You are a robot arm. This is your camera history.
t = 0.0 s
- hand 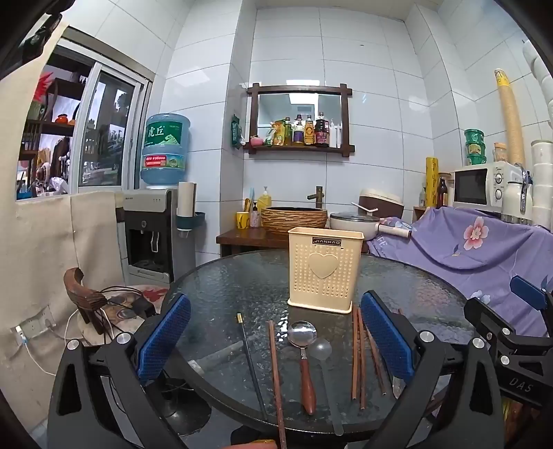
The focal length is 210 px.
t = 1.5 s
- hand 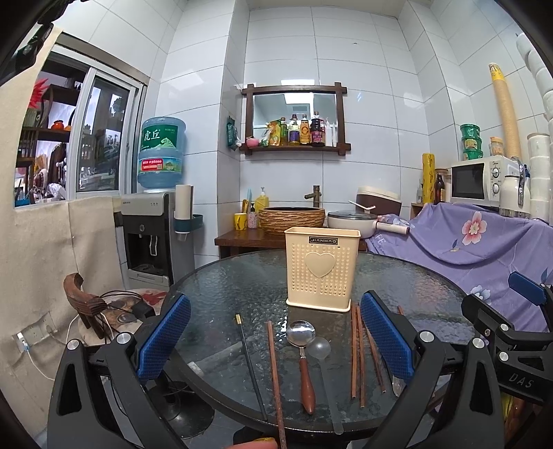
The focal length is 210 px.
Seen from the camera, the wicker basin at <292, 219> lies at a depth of 1057 mm.
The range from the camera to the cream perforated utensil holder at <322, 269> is 383 mm.
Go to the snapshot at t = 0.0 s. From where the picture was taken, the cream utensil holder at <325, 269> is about 382 mm away.
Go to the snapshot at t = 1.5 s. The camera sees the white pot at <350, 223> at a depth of 1001 mm.
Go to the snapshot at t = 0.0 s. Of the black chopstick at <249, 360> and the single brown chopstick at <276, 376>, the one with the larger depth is the black chopstick.
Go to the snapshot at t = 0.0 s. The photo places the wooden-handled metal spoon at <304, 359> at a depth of 252 mm.
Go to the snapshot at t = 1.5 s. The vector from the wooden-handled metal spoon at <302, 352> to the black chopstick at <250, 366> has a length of 79 mm.
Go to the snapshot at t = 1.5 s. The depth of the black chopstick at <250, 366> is 245 mm.
